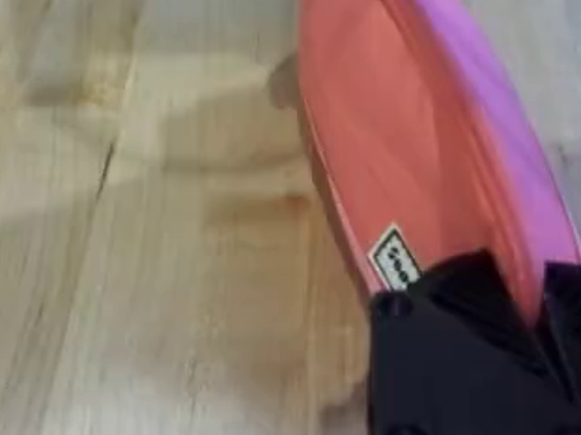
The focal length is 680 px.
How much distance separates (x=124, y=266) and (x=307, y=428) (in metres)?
0.098

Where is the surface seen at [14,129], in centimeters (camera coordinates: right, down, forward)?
(-12.2, -3.9, 31.6)

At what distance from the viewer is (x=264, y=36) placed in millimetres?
344

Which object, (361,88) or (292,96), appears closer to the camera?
(361,88)

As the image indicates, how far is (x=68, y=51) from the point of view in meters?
0.339

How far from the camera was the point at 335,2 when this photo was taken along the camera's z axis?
230 mm

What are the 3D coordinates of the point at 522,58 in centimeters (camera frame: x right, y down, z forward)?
(11.9, -8.2, 33.8)

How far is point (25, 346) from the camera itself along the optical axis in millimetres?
266

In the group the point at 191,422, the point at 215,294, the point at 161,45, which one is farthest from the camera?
the point at 161,45

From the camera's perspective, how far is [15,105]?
32.2 centimetres

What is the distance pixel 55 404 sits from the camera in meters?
0.256

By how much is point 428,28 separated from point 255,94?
0.133 m

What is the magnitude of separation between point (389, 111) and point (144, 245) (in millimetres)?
123

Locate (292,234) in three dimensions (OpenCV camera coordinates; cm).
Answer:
(0.1, 0.7, 28.9)

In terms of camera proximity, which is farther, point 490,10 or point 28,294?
point 490,10

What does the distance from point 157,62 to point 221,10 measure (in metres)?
0.046

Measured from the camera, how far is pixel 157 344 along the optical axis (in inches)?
10.46

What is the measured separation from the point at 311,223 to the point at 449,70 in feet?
0.354

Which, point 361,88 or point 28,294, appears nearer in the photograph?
point 361,88

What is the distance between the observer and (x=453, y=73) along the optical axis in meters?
0.202

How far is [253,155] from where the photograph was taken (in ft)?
1.012

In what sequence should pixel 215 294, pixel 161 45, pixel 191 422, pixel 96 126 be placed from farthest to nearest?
1. pixel 161 45
2. pixel 96 126
3. pixel 215 294
4. pixel 191 422
